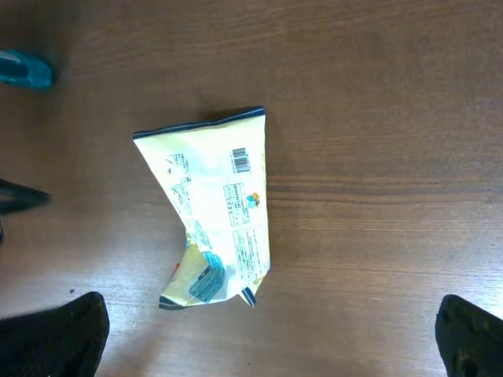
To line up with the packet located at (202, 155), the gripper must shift left.
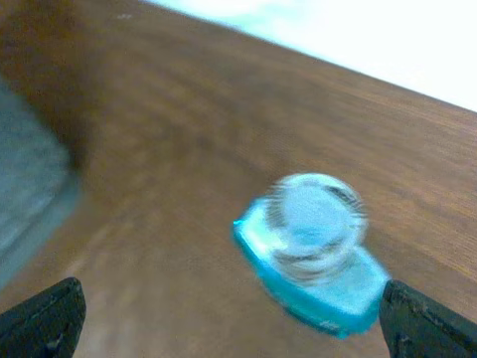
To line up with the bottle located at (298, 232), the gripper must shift right.
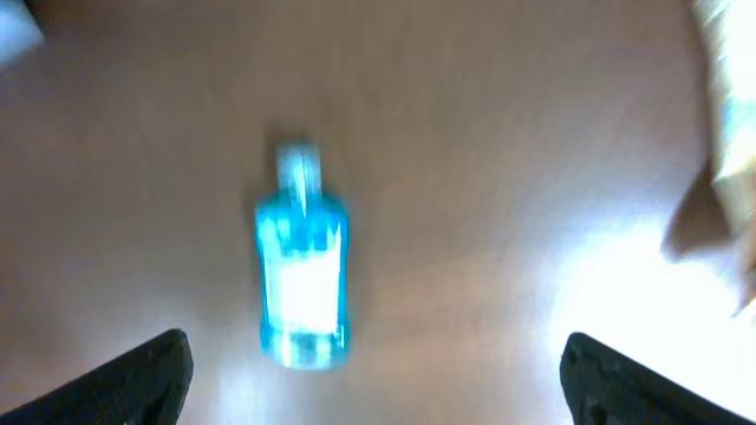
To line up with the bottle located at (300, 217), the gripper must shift left.
